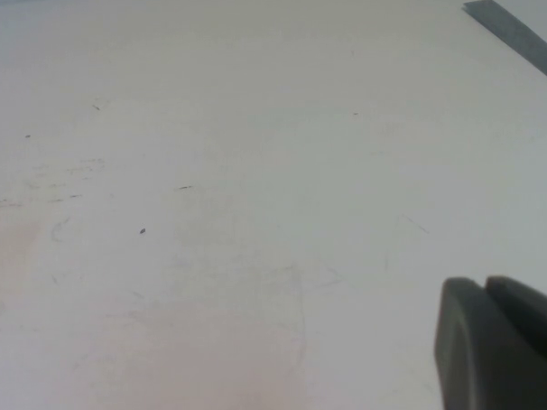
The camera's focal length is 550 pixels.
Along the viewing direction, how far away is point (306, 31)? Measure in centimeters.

55.5 cm

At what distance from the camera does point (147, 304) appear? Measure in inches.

12.0 in

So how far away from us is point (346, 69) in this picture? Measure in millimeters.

482 mm

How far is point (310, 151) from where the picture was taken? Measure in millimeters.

396 mm

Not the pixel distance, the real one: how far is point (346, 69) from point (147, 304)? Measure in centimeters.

28.2 cm

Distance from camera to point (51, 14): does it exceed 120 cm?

no

